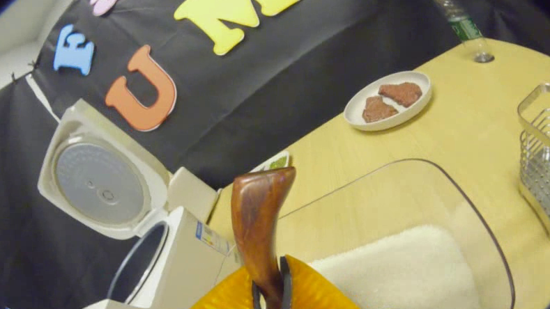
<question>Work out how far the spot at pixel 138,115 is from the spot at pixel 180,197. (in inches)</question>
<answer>14.3 inches</answer>
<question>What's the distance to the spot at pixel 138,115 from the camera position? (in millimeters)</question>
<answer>649 millimeters</answer>
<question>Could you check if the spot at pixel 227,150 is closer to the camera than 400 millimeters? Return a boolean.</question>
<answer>False</answer>
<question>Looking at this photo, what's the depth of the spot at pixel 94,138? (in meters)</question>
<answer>0.233 meters</answer>
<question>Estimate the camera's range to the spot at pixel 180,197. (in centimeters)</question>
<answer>56.9 centimeters</answer>
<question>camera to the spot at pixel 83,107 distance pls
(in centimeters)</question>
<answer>21.6 centimeters</answer>
